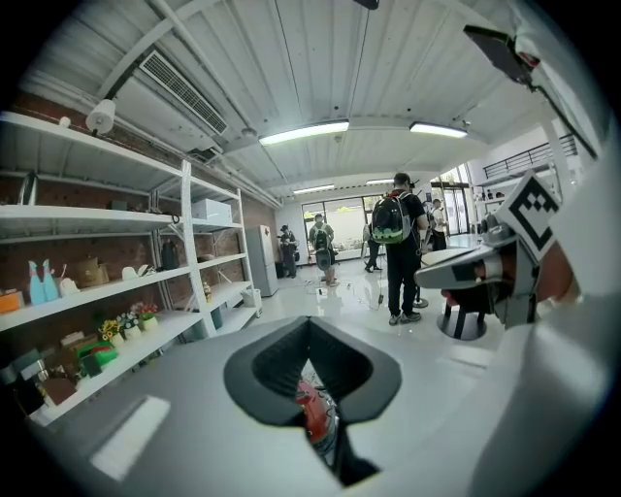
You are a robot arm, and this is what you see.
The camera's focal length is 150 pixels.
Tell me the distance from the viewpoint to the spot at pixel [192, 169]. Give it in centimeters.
About 173.3cm.

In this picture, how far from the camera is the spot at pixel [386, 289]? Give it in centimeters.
About 243.9cm.

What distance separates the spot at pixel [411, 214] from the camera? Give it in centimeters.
About 115.9cm.

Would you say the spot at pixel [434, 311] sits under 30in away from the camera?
No.

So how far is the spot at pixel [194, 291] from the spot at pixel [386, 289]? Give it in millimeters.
About 2774mm.

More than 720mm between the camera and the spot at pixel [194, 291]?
Yes.

